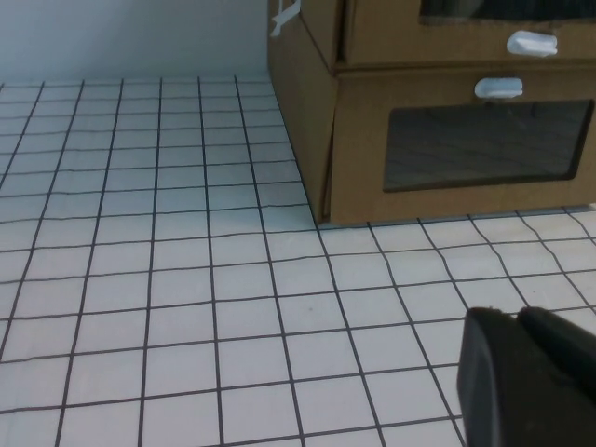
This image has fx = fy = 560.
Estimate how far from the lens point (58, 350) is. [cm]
37.8
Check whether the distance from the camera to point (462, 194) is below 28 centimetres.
Nope
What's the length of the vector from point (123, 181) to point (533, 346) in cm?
48.8
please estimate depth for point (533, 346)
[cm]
9.6
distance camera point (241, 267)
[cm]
44.9
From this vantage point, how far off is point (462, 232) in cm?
49.5
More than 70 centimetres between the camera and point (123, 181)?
Nope
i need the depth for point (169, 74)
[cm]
71.8
